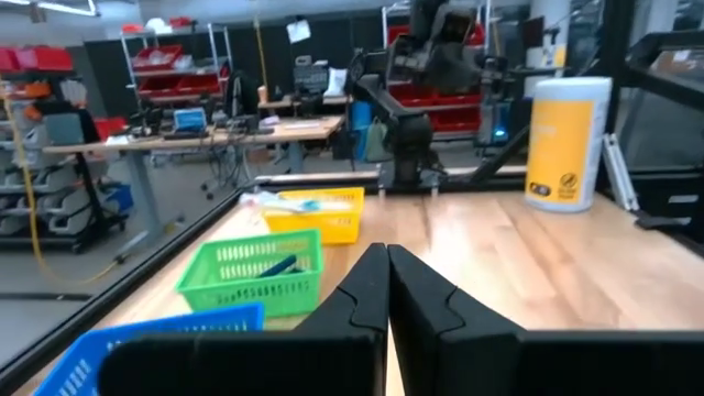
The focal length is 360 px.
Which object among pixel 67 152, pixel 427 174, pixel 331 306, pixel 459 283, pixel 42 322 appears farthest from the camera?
pixel 67 152

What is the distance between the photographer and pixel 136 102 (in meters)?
4.409

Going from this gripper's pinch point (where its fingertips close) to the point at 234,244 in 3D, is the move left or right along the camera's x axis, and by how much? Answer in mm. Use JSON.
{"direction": "left", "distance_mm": 165}

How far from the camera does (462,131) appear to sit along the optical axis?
462.2 centimetres

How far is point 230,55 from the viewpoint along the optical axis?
4284mm

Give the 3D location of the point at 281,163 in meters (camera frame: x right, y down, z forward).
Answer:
(-0.834, -0.431, 4.030)

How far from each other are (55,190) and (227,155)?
1.491 meters

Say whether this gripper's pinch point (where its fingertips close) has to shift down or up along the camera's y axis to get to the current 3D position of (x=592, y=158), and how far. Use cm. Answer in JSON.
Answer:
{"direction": "up", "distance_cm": 8.8}

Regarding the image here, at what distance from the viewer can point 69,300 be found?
6.657 ft

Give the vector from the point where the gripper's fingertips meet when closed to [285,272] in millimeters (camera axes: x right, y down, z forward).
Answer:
(-99, 72, 347)

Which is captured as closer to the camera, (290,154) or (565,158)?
(565,158)

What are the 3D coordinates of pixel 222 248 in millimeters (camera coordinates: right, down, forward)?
(-171, 60, 459)

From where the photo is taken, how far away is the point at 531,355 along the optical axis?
35 millimetres

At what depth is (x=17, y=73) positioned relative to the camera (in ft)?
7.250

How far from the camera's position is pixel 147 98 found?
13.720 feet

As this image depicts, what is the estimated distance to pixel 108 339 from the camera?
302 millimetres

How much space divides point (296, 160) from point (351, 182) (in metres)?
1.753

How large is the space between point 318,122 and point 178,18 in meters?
3.093

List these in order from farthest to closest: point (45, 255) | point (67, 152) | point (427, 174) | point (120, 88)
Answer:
point (120, 88)
point (45, 255)
point (67, 152)
point (427, 174)

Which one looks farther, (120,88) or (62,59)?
(120,88)

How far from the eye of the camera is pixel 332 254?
0.521 meters

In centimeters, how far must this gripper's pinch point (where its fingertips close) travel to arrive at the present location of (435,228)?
48.7

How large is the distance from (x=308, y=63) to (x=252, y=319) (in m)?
4.080

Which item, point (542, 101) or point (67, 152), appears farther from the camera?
point (67, 152)

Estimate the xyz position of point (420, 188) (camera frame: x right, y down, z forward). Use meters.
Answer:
(0.134, -0.026, 0.724)

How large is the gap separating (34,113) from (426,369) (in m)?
2.982

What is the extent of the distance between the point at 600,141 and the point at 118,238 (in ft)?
10.606
